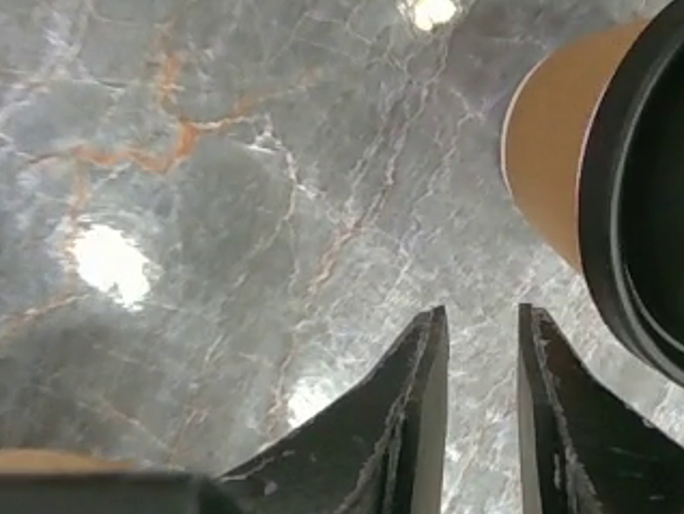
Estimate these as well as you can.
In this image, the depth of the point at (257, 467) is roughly 3.4 inches.
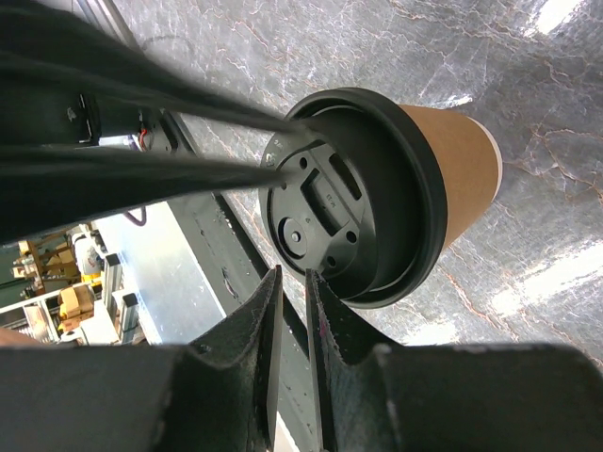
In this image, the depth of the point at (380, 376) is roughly 1.4 inches.
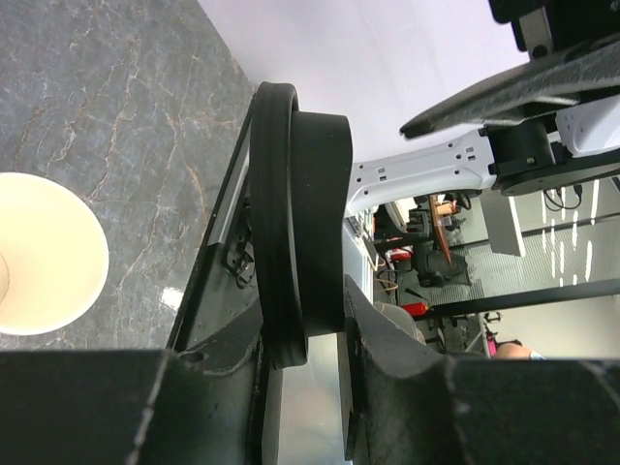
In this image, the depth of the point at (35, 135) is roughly 12.2 inches.
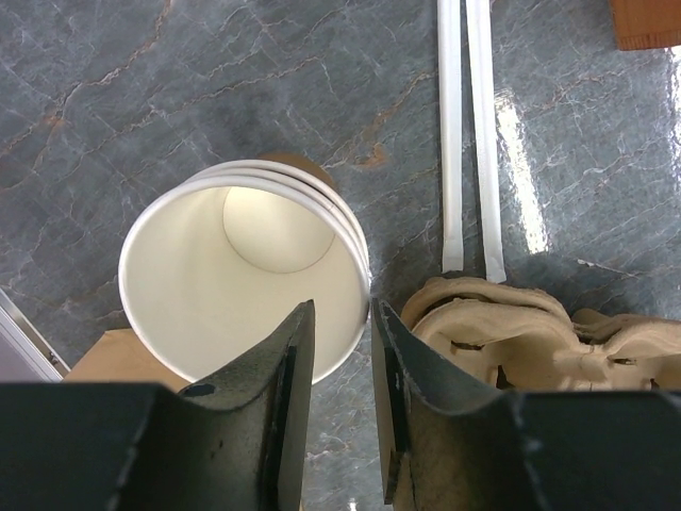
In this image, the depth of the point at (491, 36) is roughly 8.6 inches.
